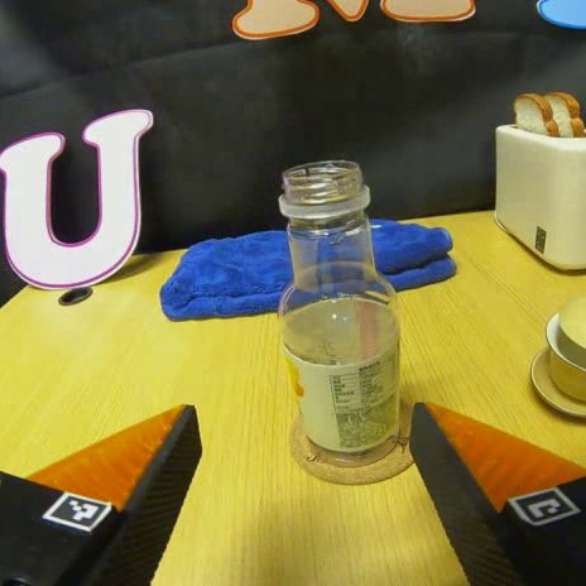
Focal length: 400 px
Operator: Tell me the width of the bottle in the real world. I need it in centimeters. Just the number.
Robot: 5
